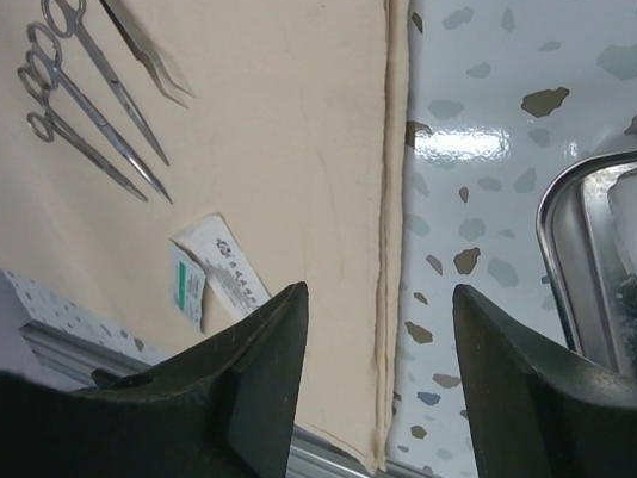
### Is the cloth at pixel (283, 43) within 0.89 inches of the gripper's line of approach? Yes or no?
no

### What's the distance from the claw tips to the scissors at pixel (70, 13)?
Estimated at 309 millimetres.

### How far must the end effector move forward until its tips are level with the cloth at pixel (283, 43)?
About 145 millimetres, forward only.

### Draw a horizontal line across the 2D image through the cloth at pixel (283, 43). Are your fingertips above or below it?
The fingertips appear below the cloth at pixel (283, 43) in the 2D image.

